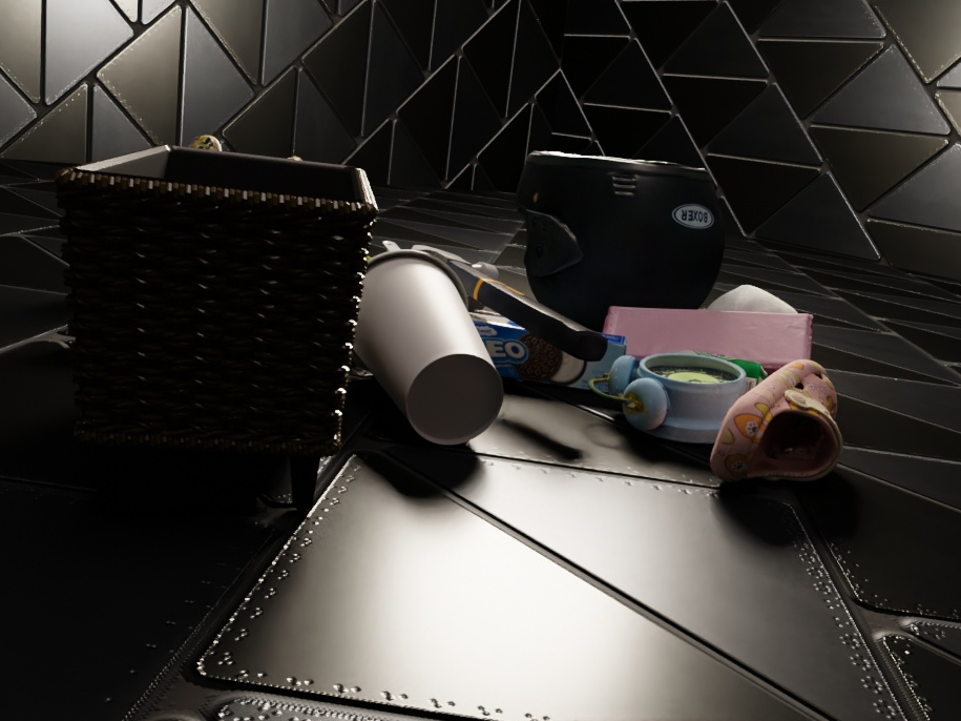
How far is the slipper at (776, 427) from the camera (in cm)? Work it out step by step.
Edges: (713, 444), (842, 444)
Actual size across the view ~ 10.9 cm
Apparent size = 842 - 713 = 129 px
Focal length ~ 960 px
Depth = focal length * actual size / apparent size = 960 * 10.9 / 129 = 81.1 cm
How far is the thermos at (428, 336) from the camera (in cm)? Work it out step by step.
Edges: (380, 253), (466, 443)
Actual size across the view ~ 18.7 cm
Apparent size = sqrt((466 - 380)**2 + (443 - 253)**2) = 209 px
Depth = focal length * actual size / apparent size = 960 * 18.7 / 209 = 85.9 cm
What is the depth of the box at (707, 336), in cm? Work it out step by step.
Edges: (602, 332), (811, 341)
Actual size across the view ~ 23.4 cm
Apparent size = sqrt((811 - 602)**2 + (341 - 332)**2) = 209 px
Depth = focal length * actual size / apparent size = 960 * 23.4 / 209 = 107.5 cm
